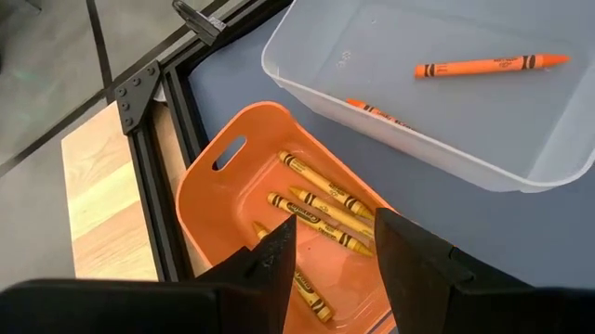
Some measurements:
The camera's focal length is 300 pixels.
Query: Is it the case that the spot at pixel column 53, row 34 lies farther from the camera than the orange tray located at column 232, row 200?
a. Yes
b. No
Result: a
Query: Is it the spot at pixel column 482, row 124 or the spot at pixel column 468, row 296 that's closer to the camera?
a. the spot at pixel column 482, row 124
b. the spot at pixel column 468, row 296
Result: b
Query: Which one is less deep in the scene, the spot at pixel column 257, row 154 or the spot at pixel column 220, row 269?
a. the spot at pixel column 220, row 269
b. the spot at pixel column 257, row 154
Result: a
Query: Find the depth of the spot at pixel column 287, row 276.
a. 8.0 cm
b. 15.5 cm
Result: a
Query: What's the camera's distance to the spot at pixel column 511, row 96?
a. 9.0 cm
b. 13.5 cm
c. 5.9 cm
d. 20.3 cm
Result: d
